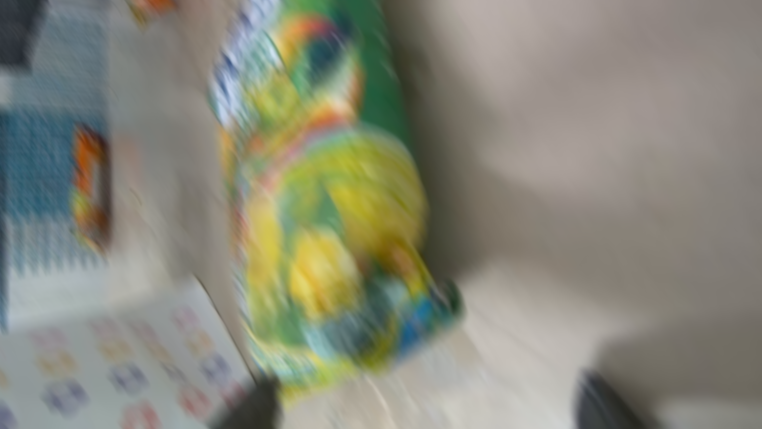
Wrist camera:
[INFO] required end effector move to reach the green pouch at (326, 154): 0.025 meters left, then 0.039 meters up, then 0.038 meters forward
